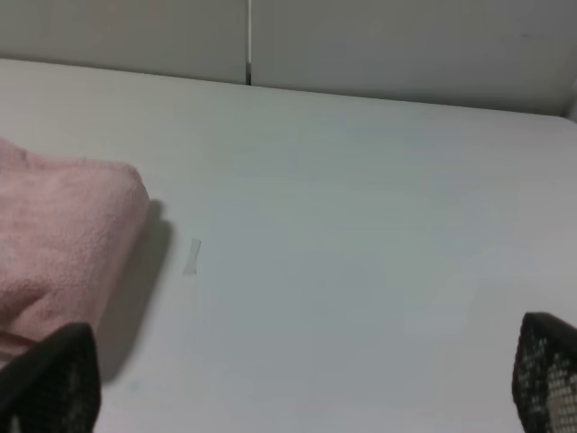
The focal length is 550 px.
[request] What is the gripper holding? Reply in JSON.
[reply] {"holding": null}
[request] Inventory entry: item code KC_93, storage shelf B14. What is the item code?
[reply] The item code is KC_93.
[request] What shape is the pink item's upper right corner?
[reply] The pink item's upper right corner is rounded.
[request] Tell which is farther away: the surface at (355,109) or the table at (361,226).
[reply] the surface at (355,109)
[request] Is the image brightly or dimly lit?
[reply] The image is fairly dim, with soft, muted lighting.
